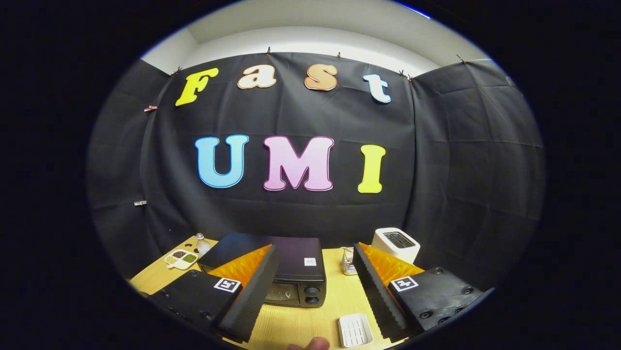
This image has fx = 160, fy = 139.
how far apart the surface at (384, 224) and the surface at (317, 181)
Measure in mm. Just the number.
Answer: 512
Next, the distance between the surface at (337, 100) and the surface at (216, 112). Measure in mm. Just the number.
Answer: 698
Can you tell how far the surface at (216, 112) is from the camera? Measure in mm. Just the number.
Answer: 684
Which has more distance from the camera: the surface at (317, 181) or the surface at (315, 288)?
Answer: surface at (317, 181)
Where along the depth axis is the surface at (266, 198), counting from the camera? Measure in mm. Just the number.
Answer: 766
At what distance from the camera does the surface at (210, 173) appear? Measure in mm. Just the number.
Answer: 711
From the camera's point of view, is the surface at (384, 224) more than 500 millimetres away? Yes or no?
Answer: yes
Guess how far the surface at (337, 100) is from the lens. Measure in mm. Just the number.
Answer: 783
